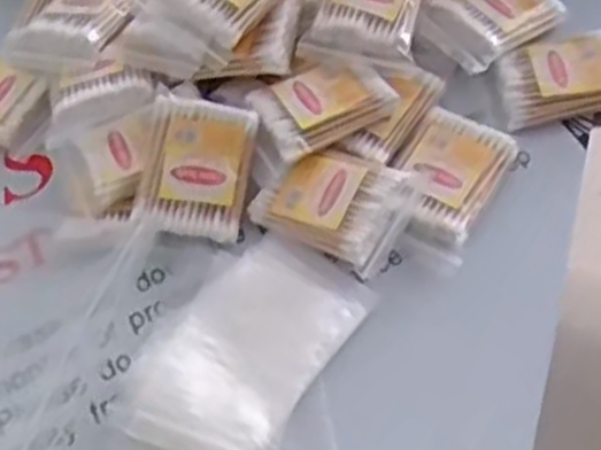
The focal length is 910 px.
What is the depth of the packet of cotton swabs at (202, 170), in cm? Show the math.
Edge pixels: (208, 101), (182, 235)
Actual size ~ 7.4 cm
Size in the image = sqrt((208 - 182)**2 + (235 - 101)**2) = 136 px
Depth = focal length * actual size / size in the image = 910 * 7.4 / 136 = 49.5 cm
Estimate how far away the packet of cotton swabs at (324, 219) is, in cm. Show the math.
Edge pixels: (258, 193), (387, 260)
Actual size ~ 7.8 cm
Size in the image = sqrt((387 - 258)**2 + (260 - 193)**2) = 145 px
Depth = focal length * actual size / size in the image = 910 * 7.8 / 145 = 49.0 cm
